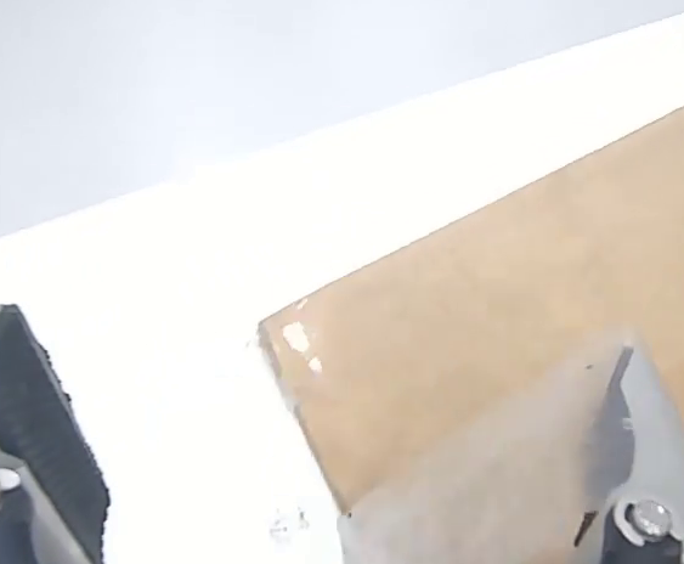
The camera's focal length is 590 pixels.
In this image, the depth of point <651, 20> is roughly 131.9 centimeters.
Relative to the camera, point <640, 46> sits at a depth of 45.3 centimeters.
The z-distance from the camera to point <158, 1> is 156.4 centimeters.
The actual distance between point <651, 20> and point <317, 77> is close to 75.5 centimeters.
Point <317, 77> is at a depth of 135.8 centimeters.
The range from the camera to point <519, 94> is 44.7 centimeters.
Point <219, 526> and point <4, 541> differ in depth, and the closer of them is point <4, 541>.
